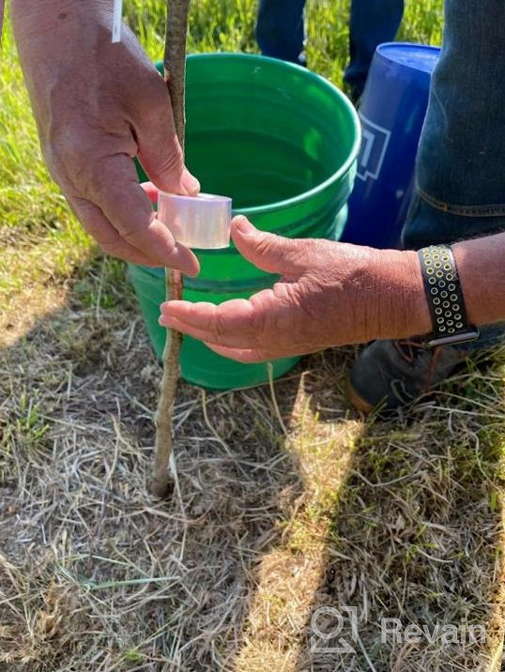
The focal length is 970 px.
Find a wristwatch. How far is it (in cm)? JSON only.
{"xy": [445, 298], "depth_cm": 78.1}
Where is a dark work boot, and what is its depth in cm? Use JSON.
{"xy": [398, 373], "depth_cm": 108.8}
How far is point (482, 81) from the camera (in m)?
0.924
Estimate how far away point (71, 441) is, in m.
1.054
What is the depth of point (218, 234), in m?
0.783
